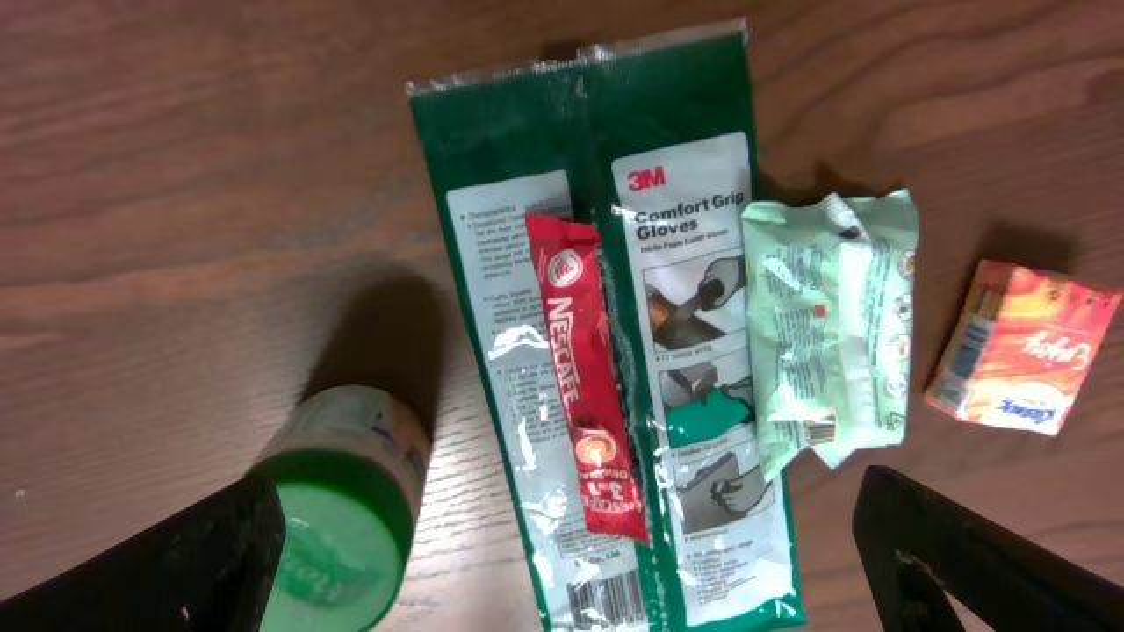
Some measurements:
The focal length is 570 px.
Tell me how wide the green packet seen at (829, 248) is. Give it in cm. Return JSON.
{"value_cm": 7.1}
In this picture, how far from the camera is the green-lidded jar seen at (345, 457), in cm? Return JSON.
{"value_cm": 19.4}
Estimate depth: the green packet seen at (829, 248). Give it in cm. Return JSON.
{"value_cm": 23.9}
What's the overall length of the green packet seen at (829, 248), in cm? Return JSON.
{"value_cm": 11.7}
